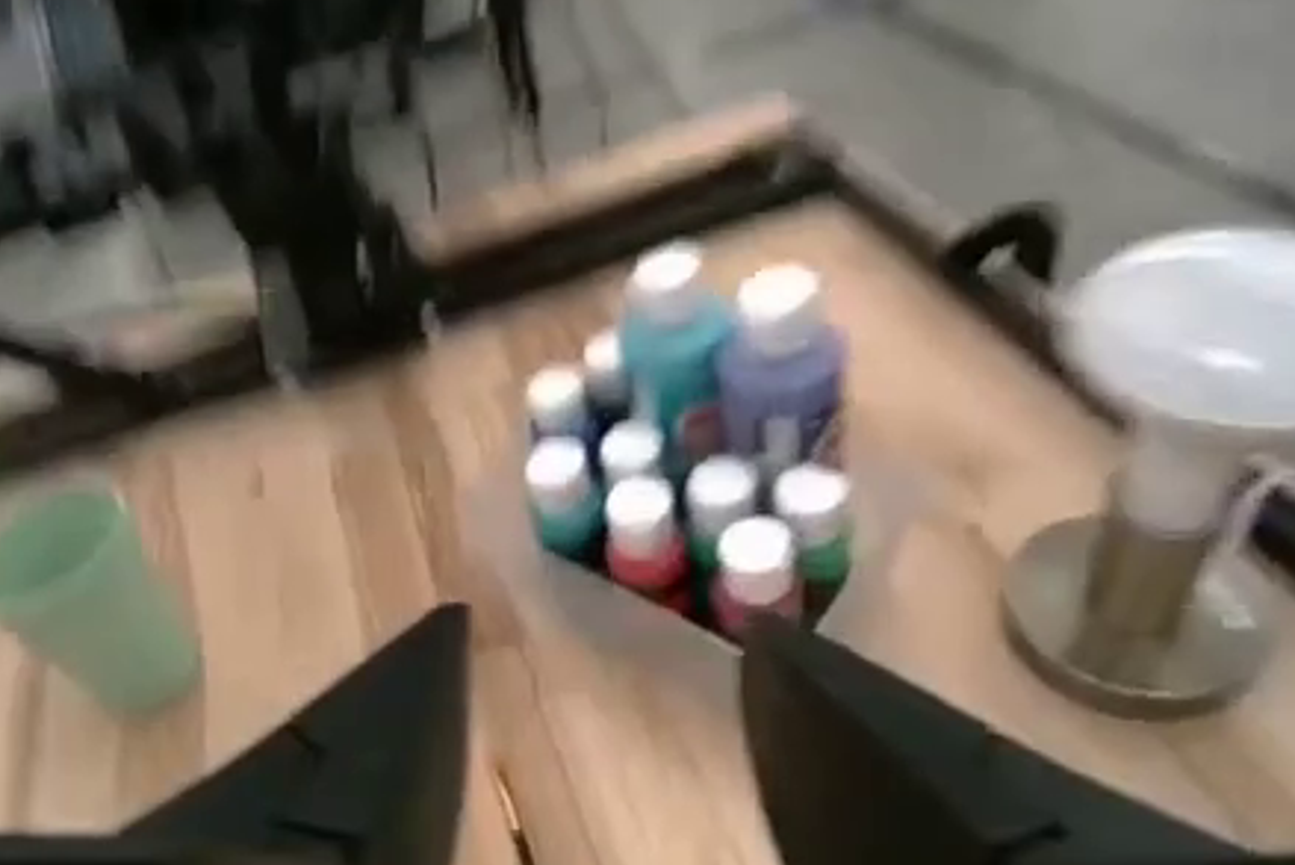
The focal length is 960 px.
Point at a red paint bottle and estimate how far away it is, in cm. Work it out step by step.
Location: (647, 562)
Edge pixels: (647, 479), (647, 597)
Span in the image = 597 − 479 = 118 px
Physical span ≈ 5.0 cm
Distance = focal length × physical span / span in the image = 960 × 5.0 / 118 = 40.7 cm
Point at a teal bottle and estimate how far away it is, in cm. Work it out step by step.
Location: (679, 326)
Edge pixels: (676, 243), (676, 479)
Span in the image = 479 − 243 = 236 px
Physical span ≈ 10.0 cm
Distance = focal length × physical span / span in the image = 960 × 10.0 / 236 = 40.7 cm
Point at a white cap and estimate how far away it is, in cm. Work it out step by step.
Location: (759, 541)
Edge pixels: (721, 560), (794, 560)
Span in the image = 794 − 721 = 73 px
Physical span ≈ 2.7 cm
Distance = focal length × physical span / span in the image = 960 × 2.7 / 73 = 35.5 cm
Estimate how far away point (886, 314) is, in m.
0.601
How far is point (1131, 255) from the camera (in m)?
0.322
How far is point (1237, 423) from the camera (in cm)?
27.6
